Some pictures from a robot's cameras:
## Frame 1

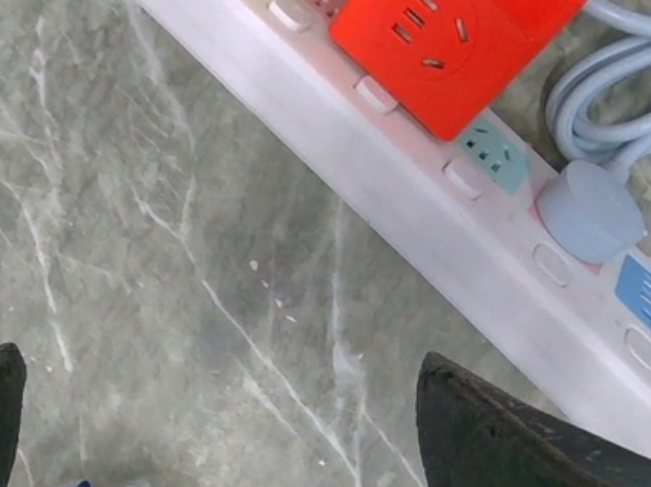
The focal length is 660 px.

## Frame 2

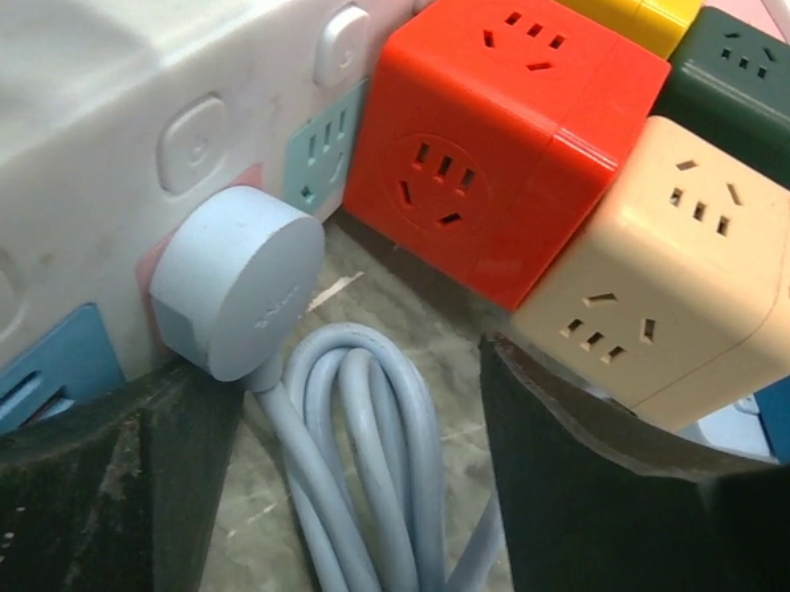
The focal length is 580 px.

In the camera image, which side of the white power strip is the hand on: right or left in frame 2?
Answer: Right
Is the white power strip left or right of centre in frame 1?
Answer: Right
